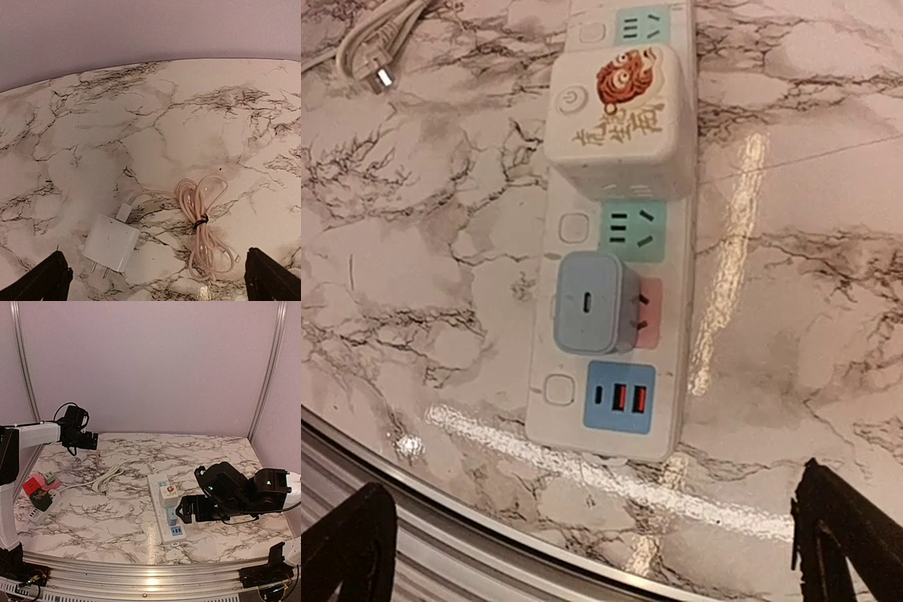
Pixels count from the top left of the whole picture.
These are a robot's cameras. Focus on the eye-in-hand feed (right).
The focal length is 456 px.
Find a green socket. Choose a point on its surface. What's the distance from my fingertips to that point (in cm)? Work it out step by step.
Where the fingertips would meet: at (589, 513), depth ≈ 9.4 cm
Green socket: at (634, 231), depth ≈ 22.5 cm
Forward = object depth − fingertip depth = 22.5 − 9.4 = 13.1 cm
Right of the fingertips ≈ 2.4 cm
Down from the fingertips ≈ -7.7 cm
Distance = √(forward² + right² + down²) = √(13.1² + 2.4² + (-7.7)²) = 15.4 cm
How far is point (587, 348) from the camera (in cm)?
18.1
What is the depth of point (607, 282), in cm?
18.3
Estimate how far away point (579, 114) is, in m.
0.18
